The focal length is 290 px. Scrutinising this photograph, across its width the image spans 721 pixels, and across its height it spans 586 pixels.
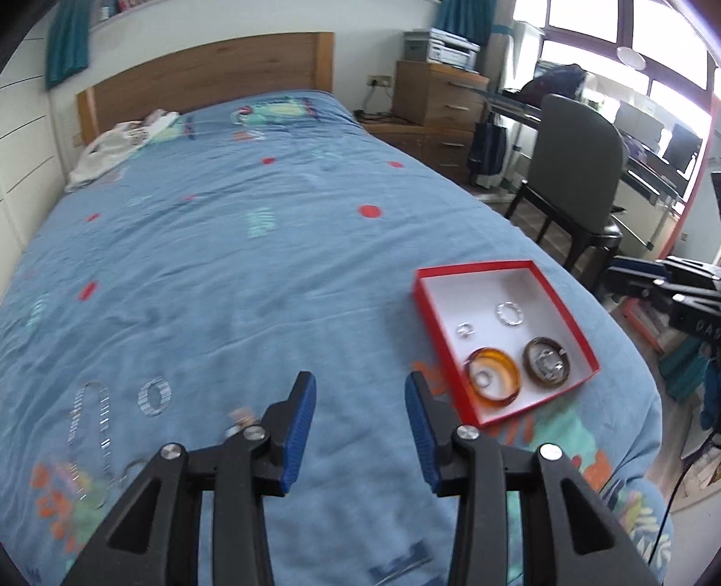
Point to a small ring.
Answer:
[463,329]

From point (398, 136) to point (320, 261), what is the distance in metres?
1.413

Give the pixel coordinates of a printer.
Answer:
(442, 48)

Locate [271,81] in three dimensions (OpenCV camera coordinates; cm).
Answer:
(-50.1, -120.2, 123.8)

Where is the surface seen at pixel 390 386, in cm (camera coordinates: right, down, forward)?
(3.0, 9.4, 27.9)

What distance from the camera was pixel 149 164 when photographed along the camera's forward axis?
0.745 meters

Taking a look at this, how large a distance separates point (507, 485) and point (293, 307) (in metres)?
0.310

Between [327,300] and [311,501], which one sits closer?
[311,501]

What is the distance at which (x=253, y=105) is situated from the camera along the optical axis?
1.052 meters

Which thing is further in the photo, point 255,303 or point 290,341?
point 255,303

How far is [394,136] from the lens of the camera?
148.3 cm

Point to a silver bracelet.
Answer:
[510, 313]

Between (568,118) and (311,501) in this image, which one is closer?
(311,501)

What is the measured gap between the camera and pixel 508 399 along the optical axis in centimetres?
27.0

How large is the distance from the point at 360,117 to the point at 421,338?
1.671 metres

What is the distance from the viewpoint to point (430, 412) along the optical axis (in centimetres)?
8.6

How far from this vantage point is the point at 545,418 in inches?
10.00

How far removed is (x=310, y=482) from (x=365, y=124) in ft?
5.344

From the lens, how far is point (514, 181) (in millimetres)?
1670

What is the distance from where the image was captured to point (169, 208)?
507 millimetres
